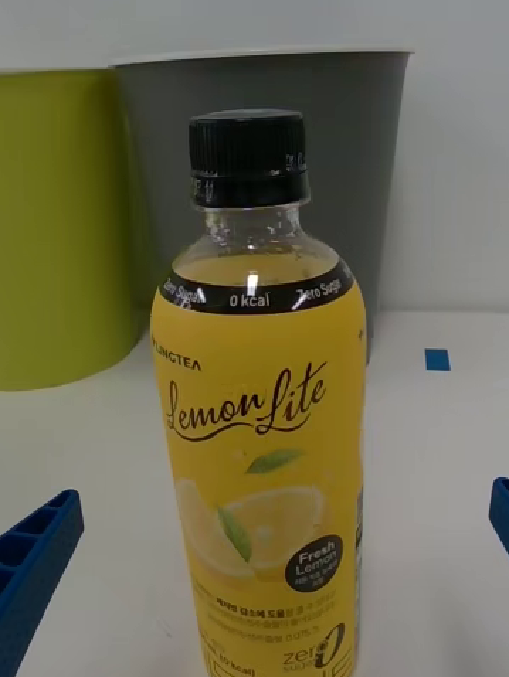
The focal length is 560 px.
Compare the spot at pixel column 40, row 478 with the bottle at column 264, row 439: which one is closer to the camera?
the bottle at column 264, row 439
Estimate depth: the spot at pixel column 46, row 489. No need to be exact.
~33 cm
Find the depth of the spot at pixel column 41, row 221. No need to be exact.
~39 cm
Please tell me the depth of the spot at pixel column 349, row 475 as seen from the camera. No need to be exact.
~16 cm
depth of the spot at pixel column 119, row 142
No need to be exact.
~42 cm
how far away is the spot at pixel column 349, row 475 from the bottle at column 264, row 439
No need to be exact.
~3 cm
